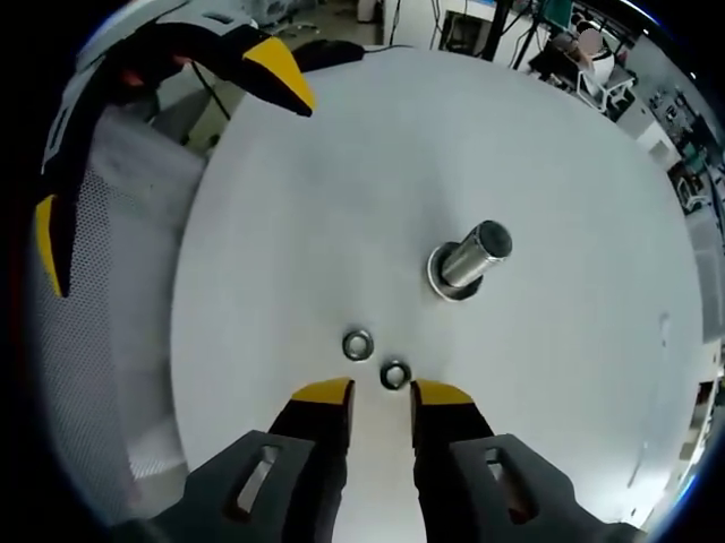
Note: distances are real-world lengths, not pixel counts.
Distance of point (185, 241) relative to point (443, 333)? Answer: 22.1 cm
does the camera sit more than 40 cm from point (314, 221) Answer: no
Give the 3D distance separating point (347, 332) and point (453, 335). Answer: 6.7 cm
Say whether point (185, 241) sits closer to the lens than point (434, 394) does. Answer: no
Checking: how far is point (314, 221) from point (434, 394)? Answer: 13.4 cm
Is the separation between point (443, 333) and the camera under 20 cm? Answer: yes
Where along the depth axis is point (347, 332), counting from the camera? Answer: 14.4 cm
